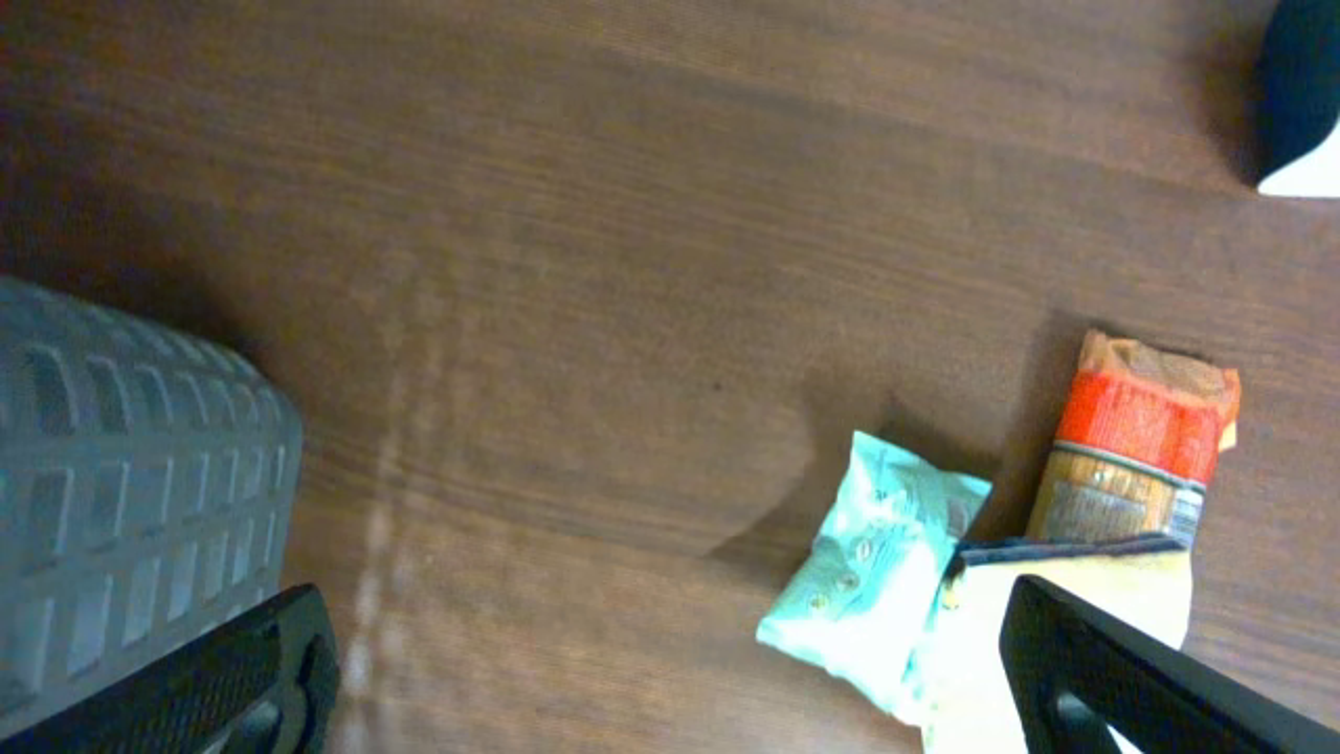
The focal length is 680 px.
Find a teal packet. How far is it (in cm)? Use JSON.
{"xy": [844, 621], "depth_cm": 33.6}
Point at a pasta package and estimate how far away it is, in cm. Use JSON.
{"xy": [1146, 430], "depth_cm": 35.3}
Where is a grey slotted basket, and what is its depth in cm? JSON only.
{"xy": [151, 436], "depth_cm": 22.6}
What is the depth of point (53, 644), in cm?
19.1
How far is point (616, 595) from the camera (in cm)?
37.0
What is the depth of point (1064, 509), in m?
0.356
